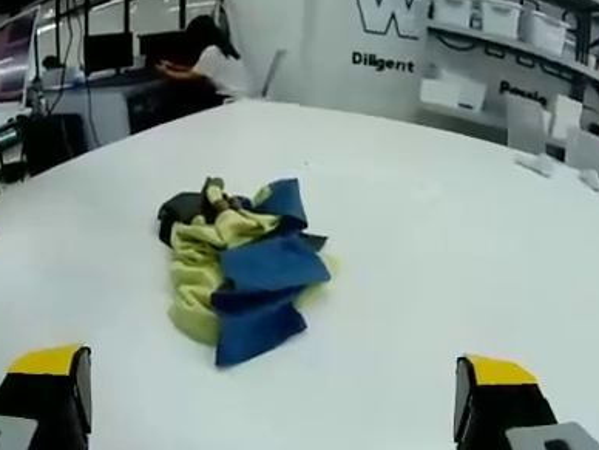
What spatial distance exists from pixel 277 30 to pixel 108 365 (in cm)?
265.7

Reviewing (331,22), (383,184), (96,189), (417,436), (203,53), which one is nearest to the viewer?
(417,436)

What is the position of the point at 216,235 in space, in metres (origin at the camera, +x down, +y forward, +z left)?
(0.010, 0.292, 0.075)

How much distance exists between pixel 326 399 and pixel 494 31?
2.261 meters

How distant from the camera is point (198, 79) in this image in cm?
201.7

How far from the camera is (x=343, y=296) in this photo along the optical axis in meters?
0.317

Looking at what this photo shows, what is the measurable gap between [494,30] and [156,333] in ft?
7.579

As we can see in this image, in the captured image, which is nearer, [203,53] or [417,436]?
[417,436]

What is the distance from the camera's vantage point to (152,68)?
254.7 cm

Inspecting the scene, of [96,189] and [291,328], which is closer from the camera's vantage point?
[291,328]

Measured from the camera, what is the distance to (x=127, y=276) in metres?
0.310

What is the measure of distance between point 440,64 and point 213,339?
272.1 cm

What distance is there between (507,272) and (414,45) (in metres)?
2.523

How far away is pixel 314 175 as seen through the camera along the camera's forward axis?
0.579 m

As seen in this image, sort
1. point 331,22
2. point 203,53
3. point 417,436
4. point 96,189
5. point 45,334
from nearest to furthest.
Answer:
point 417,436 → point 45,334 → point 96,189 → point 203,53 → point 331,22

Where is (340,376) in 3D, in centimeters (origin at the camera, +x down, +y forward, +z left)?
(11.9, 23.5, -3.4)

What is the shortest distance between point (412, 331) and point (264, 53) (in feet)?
8.581

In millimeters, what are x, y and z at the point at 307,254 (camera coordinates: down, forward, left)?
(30, 327, -9)

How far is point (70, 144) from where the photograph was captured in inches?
79.40

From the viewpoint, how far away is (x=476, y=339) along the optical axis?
0.269 meters

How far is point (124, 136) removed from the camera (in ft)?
6.552

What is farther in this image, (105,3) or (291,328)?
(105,3)

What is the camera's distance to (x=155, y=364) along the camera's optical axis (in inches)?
8.87
